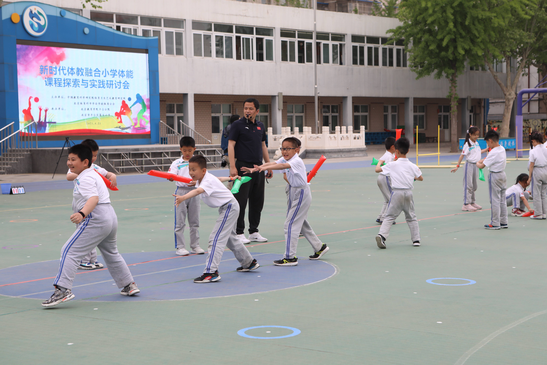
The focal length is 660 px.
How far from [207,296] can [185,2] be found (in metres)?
33.8

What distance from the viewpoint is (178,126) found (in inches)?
1687

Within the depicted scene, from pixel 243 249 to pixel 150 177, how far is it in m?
17.8

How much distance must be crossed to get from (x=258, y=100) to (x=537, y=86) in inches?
670

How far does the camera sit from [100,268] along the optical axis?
322 inches

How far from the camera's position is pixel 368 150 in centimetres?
4678

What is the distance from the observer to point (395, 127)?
55.0m

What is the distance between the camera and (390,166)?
9.54 meters

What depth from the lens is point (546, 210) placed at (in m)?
11.9

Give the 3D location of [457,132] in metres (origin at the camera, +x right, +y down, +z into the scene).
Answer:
(13.04, -3.57, 47.12)

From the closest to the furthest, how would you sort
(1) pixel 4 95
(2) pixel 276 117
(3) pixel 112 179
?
(3) pixel 112 179 < (1) pixel 4 95 < (2) pixel 276 117

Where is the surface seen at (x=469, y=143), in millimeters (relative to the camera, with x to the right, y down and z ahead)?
(3889, -776, 13188)

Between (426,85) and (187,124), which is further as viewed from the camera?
(426,85)

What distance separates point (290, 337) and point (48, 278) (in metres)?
3.62

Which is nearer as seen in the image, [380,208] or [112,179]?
[112,179]

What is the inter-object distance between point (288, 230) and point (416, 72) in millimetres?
37078

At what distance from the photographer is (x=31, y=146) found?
90.2 feet

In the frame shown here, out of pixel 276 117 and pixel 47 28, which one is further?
pixel 276 117

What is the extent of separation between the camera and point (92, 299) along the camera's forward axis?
6.50m

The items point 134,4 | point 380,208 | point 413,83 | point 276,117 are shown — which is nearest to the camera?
point 380,208

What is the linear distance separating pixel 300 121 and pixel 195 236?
40.2 metres

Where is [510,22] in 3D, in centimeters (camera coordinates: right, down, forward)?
(1576, -1065, 4419)

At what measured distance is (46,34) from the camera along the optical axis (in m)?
27.9
